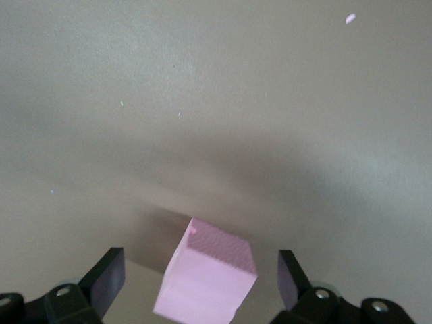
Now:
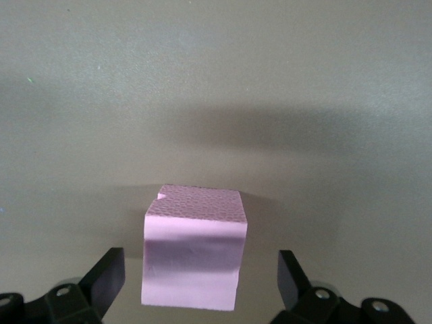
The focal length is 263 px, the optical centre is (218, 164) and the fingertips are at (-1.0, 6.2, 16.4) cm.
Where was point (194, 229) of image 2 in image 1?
[216, 269]
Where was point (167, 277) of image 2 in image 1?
[182, 298]
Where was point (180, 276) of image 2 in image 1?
[192, 300]
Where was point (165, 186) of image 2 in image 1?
[194, 220]
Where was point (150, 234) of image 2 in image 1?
[181, 263]
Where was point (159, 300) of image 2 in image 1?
[169, 312]
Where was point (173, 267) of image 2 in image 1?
[189, 292]
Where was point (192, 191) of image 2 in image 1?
[215, 231]
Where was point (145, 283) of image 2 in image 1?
[162, 297]
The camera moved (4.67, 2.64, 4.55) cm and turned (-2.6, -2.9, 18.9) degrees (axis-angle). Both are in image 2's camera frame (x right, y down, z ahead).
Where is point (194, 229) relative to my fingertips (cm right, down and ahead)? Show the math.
Match in image 1: (216, 269)
Lens distortion: small
Corrected for the turn = (216, 269) rotated by (2.6, 2.9, -18.9) degrees = (261, 249)
Parallax in x = 261 − 194 = 67 px
Pixels from centre = 261 − 218 = 43 px
Depth = (focal length × move right − pixels from centre × move ahead) / parallax = (263 × 4.67 − 43 × 4.55) / 67 = (1228.21 − 195.65) / 67 = 1032.56 / 67 = 15.4 cm
Right of the camera = (x − centre x) × depth / focal length = (194 − 218) × 15.4 / 263 = -1.4 cm
Down from the camera = (y − centre y) × depth / focal length = (229 − 164) × 15.4 / 263 = 3.8 cm
From the fingertips = (right, down, depth) − fingertips = (-1.4, 3.8, 15.4) − (-1.0, 6.2, 16.4) = (-0.4, -2.4, -1.0) cm
Between the fingers? no
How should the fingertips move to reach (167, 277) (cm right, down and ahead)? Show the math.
Match in image 1: (182, 298)
Lens distortion: small
Corrected for the turn = (182, 298) rotated by (2.6, 2.9, -18.9) degrees = (238, 285)
Parallax in x = 238 − 167 = 71 px
Pixels from centre = 238 − 218 = 20 px
Depth = (focal length × move right − pixels from centre × move ahead) / parallax = (263 × 4.67 − 20 × 4.55) / 71 = (1228.21 − 91) / 71 = 1137.21 / 71 = 16.0 cm
Right of the camera = (x − centre x) × depth / focal length = (167 − 218) × 16.0 / 263 = -3.1 cm
Down from the camera = (y − centre y) × depth / focal length = (277 − 164) × 16.0 / 263 = 6.9 cm
From the fingertips = (right, down, depth) − fingertips = (-3.1, 6.9, 16.0) − (-1.0, 6.2, 16.4) = (-2.1, 0.7, -0.4) cm
Between the fingers? maybe
